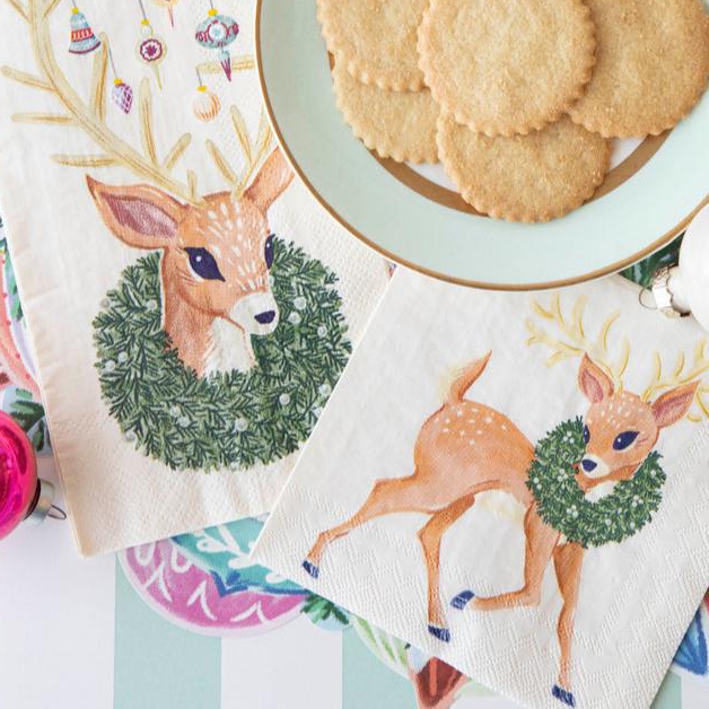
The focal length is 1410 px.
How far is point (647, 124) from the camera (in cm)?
40.7
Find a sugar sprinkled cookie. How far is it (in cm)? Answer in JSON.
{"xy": [507, 45], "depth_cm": 40.3}
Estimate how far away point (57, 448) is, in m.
0.427
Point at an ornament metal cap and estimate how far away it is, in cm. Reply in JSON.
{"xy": [668, 292], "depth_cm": 41.3}
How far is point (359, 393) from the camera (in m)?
0.424
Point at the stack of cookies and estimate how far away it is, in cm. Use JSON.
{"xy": [510, 32], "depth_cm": 40.3}
